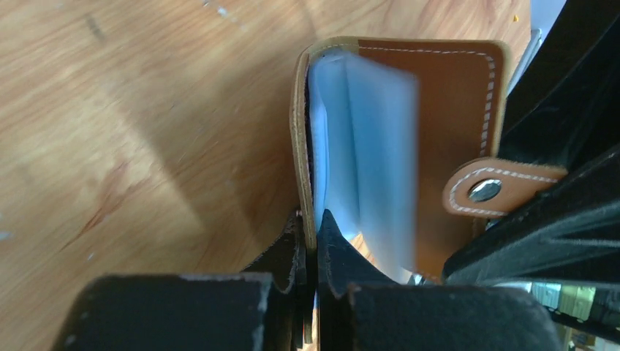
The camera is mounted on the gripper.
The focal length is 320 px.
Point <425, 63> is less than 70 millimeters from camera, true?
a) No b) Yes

a) No

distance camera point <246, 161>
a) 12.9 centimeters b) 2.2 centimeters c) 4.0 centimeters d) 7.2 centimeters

a) 12.9 centimeters

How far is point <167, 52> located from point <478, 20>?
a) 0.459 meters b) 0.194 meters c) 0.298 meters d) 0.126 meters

c) 0.298 meters

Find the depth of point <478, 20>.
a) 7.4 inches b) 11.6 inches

b) 11.6 inches

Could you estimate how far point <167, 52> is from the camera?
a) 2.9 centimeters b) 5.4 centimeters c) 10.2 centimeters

c) 10.2 centimeters

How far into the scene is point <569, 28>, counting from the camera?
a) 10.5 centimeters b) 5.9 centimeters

a) 10.5 centimeters

